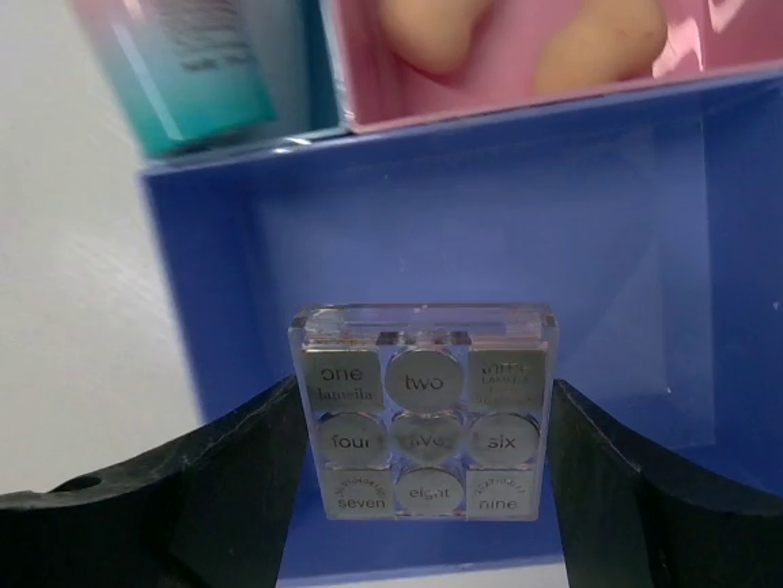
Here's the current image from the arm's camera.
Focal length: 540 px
What gripper opening do I need for the small grey palette @ (427,395)? [cm] Number only.
Answer: 6.3
Say the depth of the pinkish teal-capped tube. [cm] Number only.
Answer: 15.0
